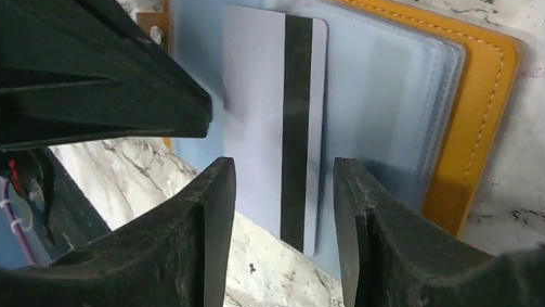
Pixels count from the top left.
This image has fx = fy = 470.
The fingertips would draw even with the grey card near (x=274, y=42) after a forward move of 0.041 meters.
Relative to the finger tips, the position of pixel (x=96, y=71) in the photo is higher.
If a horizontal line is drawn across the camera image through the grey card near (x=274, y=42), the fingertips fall below it.
